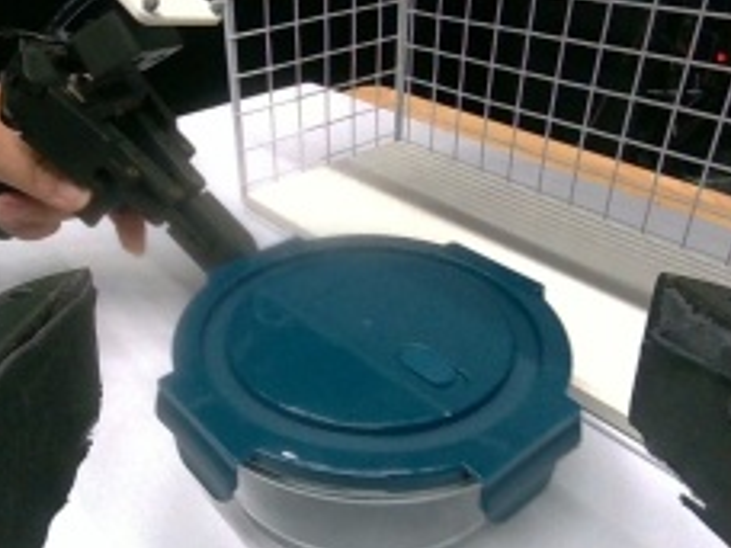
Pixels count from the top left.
Query: Which one is more distant from the lens: point (344, 142) or point (222, 472)?
Result: Point (344, 142).
Query: Point (575, 527) — depth? (Unit: centimetres)
Result: Approximately 27.6 cm.
Query: Looking at this photo, is point (158, 187) farther from the camera than point (469, 363)?
Result: Yep.
Query: what is distance of point (376, 520) to the camera
(Unit: centimetres)
Result: Approximately 21.5 cm.
Query: How far into the scene is point (399, 459), counting from the camera? (Unit: centimetres)
Result: Approximately 21.1 cm.
